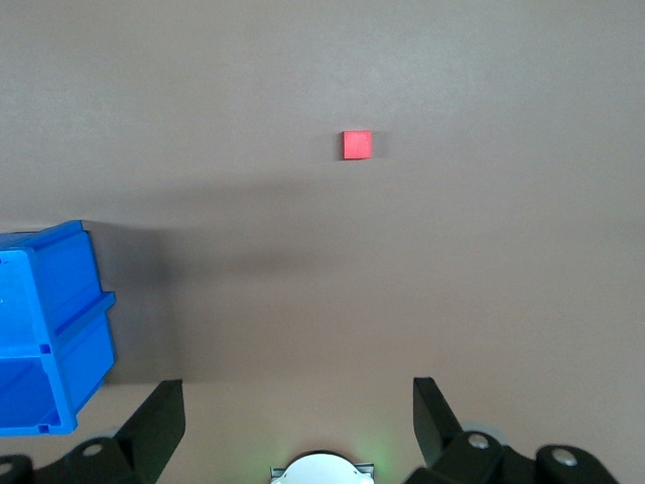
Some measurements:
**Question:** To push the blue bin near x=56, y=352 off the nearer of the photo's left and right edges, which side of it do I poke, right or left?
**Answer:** right

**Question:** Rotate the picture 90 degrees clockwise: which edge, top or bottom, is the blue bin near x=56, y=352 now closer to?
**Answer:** top

